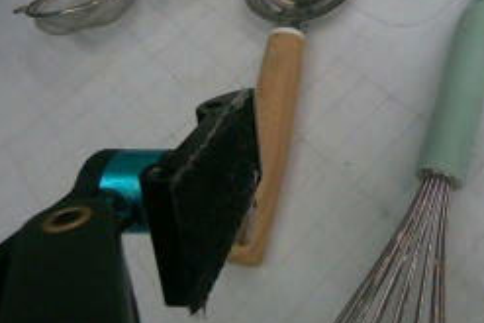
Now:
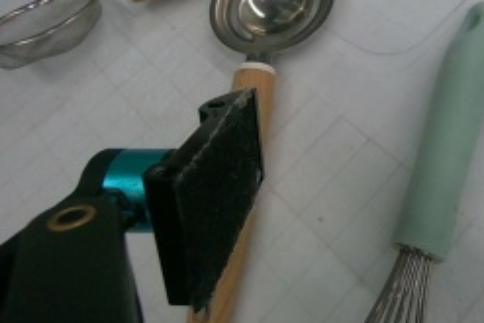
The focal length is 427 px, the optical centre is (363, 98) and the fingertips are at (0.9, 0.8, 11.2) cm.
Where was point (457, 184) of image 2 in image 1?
[472, 125]
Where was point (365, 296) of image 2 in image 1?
[389, 226]
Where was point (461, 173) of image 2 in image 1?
[475, 115]
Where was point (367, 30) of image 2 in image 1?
[386, 5]
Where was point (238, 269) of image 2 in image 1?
[273, 203]
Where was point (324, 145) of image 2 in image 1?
[349, 101]
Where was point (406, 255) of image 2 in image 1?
[428, 182]
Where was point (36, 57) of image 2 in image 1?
[80, 27]
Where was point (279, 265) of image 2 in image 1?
[310, 202]
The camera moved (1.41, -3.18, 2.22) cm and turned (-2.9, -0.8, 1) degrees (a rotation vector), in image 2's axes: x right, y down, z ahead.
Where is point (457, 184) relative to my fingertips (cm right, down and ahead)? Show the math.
Same point in image 1: (472, 125)
Lens distortion: small
With the camera's turn undone = (472, 125) rotated by (2.9, 0.8, -1) degrees = (478, 101)
Shift in y = 101 - 184 = -83 px
Pixels from centre = 101 - 98 = 3 px
Depth = (focal length * move down - pixels from centre * move ahead) / shift = (427 * (-3.18) - 3 * 2.22) / (-83) = (-1357.86 - 6.66) / (-83) = -1364.52 / (-83) = 16.4 cm
Right of the camera = (x - centre x) * depth / focal length = (457 - 363) * 16.4 / 427 = 3.6 cm
Down from the camera = (y - centre y) * depth / focal length = (184 - 98) * 16.4 / 427 = 3.3 cm
Offset = (right, down, depth) - fingertips = (3.6, 3.3, 16.4) - (0.9, 0.8, 11.2) = (2.7, 2.5, 5.2) cm
If I closed now, would that point be between the fingertips? no
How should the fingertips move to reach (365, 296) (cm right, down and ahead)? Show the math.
Same point in image 1: (389, 226)
Lens distortion: small
With the camera's turn undone = (389, 226) rotated by (2.9, 0.8, -1) degrees = (397, 202)
Shift in y = 202 - 296 = -94 px
Pixels from centre = 202 - 98 = 104 px
Depth = (focal length * move down - pixels from centre * move ahead) / shift = (427 * (-3.18) - 104 * 2.22) / (-94) = (-1357.86 - 230.88) / (-94) = -1588.74 / (-94) = 16.9 cm
Right of the camera = (x - centre x) * depth / focal length = (365 - 363) * 16.9 / 427 = 0.1 cm
Down from the camera = (y - centre y) * depth / focal length = (296 - 98) * 16.9 / 427 = 7.8 cm
Offset = (right, down, depth) - fingertips = (0.1, 7.8, 16.9) - (0.9, 0.8, 11.2) = (-0.8, 7.0, 5.7) cm
If I closed now, would that point be between the fingertips? no
